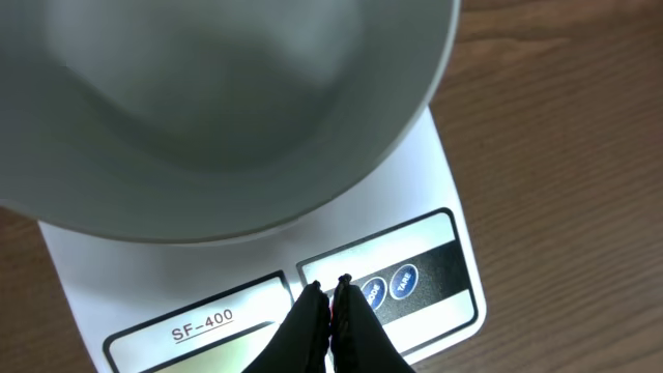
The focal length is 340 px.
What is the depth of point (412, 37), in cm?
8.5
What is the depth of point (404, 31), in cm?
9.0
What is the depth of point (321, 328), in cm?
7.8
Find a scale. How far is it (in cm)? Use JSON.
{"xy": [180, 307], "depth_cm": 12.3}
